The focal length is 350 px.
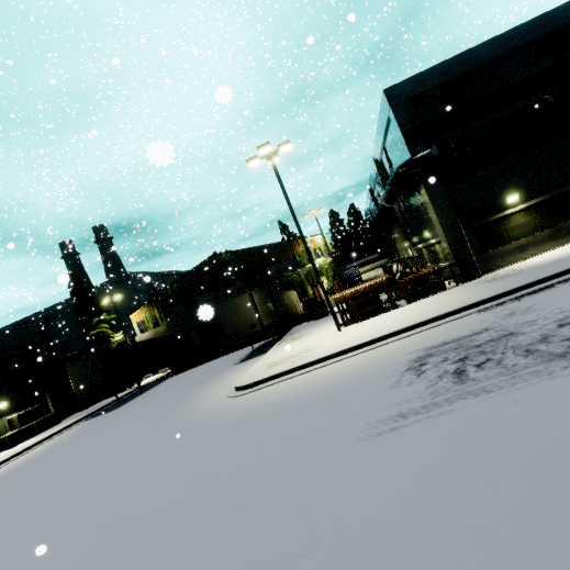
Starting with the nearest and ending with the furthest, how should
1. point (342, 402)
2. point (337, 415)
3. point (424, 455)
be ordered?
point (424, 455) < point (337, 415) < point (342, 402)

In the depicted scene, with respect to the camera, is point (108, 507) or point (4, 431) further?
point (4, 431)

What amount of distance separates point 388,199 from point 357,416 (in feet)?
60.4

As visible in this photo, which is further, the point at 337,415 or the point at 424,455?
the point at 337,415

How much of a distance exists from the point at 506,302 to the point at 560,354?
557 centimetres

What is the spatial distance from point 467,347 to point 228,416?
7448mm

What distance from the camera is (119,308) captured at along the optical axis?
59.5 meters

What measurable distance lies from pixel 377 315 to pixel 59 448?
17.4 m

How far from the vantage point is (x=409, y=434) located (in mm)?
5854

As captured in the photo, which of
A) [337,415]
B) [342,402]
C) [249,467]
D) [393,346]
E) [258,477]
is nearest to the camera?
[258,477]

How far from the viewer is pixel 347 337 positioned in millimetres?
15215

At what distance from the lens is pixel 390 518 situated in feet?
13.6

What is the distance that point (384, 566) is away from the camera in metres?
3.55

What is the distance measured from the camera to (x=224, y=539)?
5.13 m

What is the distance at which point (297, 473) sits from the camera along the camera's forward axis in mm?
6106

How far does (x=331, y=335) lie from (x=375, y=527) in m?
13.5

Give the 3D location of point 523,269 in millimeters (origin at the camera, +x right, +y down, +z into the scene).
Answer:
(10117, -659, 14457)

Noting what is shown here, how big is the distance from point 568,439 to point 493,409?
1363 mm

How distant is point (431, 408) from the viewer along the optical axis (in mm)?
6434

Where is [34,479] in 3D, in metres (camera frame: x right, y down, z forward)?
(-9.45, 7.35, 13.86)

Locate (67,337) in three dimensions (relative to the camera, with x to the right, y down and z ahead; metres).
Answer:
(-36.91, 8.93, 61.73)

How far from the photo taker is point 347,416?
25.0 ft

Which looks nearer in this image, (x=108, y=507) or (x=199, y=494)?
(x=199, y=494)
